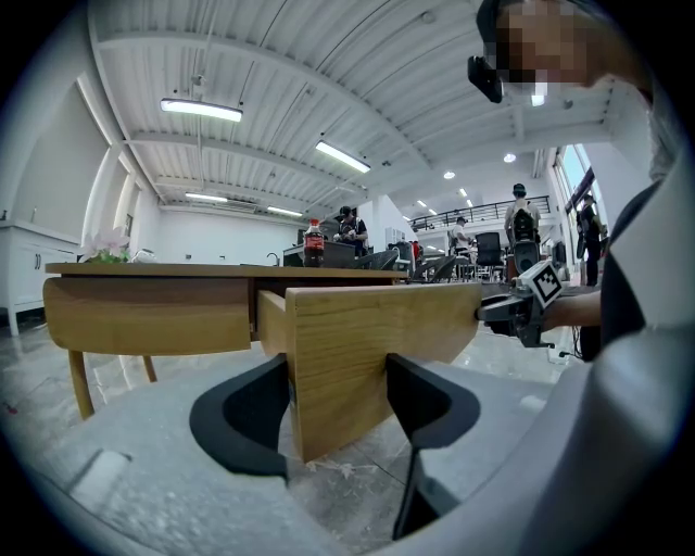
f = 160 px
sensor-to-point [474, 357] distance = 0.71 metres.
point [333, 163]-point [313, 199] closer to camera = Point [333, 163].
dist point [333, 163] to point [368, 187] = 1.37 metres.
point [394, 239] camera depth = 5.63 metres.
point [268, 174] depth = 3.51 metres.
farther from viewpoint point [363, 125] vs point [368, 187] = Point [368, 187].
